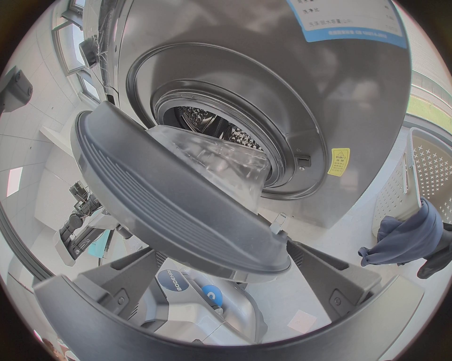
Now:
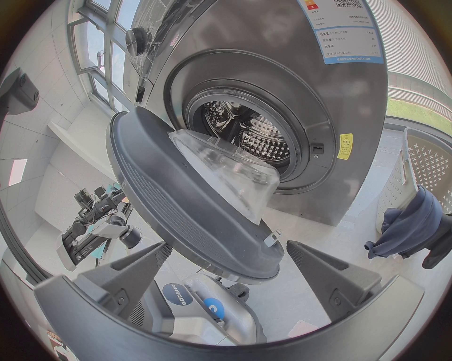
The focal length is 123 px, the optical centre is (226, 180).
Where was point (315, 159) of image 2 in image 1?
[301, 171]
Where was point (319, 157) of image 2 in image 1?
[306, 170]
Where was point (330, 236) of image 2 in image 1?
[322, 238]
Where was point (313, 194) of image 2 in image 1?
[302, 202]
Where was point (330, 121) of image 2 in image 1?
[319, 130]
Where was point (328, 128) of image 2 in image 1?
[316, 138]
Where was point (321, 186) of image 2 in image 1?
[310, 197]
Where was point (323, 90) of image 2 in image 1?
[308, 86]
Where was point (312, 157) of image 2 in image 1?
[297, 169]
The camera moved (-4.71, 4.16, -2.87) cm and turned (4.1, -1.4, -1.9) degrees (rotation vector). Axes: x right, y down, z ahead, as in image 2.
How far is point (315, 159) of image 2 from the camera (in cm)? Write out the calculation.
Match in image 1: (301, 171)
Lens distortion: too large to triangulate
Depth ~ 20.0 cm
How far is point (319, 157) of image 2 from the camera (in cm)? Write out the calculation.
Match in image 1: (306, 170)
Lens distortion: too large to triangulate
Depth ~ 18.9 cm
